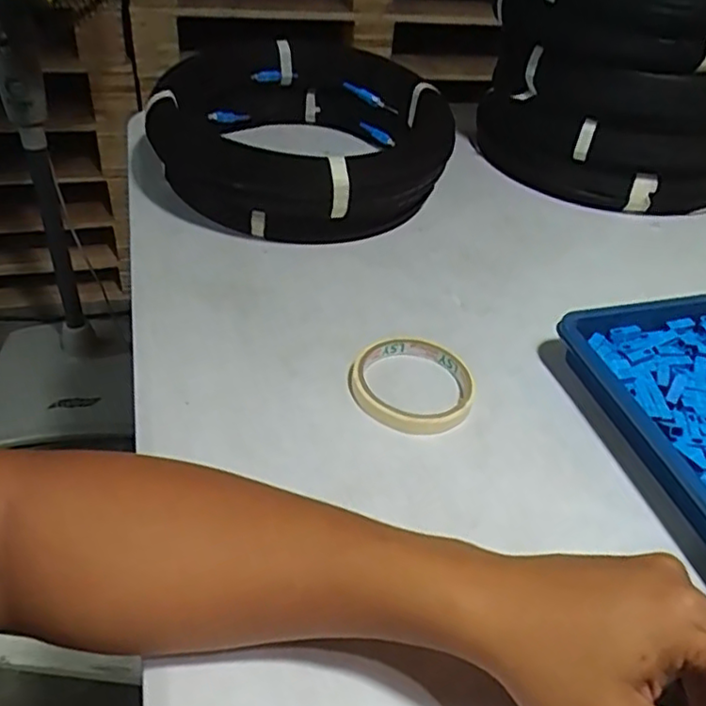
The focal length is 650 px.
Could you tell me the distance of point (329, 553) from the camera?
0.949 ft

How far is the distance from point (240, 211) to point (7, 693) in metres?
0.837

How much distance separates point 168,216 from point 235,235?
0.066 metres

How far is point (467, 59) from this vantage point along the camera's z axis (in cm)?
141.7

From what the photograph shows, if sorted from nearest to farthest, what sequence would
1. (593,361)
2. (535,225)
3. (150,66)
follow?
(593,361) < (535,225) < (150,66)

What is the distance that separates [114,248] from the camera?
5.126 ft

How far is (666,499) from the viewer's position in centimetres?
41.2

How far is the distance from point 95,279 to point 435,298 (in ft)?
4.145

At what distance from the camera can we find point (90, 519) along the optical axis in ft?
0.963

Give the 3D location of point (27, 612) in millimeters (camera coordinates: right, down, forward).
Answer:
(-145, 116, 290)

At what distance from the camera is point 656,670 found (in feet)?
0.811

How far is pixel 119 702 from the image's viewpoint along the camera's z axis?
3.172 ft

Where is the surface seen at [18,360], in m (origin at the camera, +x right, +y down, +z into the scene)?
(-0.752, 0.016, 1.458)

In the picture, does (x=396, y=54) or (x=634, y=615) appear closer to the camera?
(x=634, y=615)

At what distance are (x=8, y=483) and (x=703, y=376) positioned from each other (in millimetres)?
467

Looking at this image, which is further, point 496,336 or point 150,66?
point 150,66

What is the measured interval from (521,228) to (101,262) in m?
1.205

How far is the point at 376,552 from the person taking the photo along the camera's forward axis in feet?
0.965

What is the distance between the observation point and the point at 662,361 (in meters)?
0.495

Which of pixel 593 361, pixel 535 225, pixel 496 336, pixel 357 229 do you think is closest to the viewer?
pixel 593 361

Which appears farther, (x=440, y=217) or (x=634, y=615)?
(x=440, y=217)

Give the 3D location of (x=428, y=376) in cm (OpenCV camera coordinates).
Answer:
(5.6, 1.7, 48.3)

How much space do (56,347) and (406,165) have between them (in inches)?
44.51
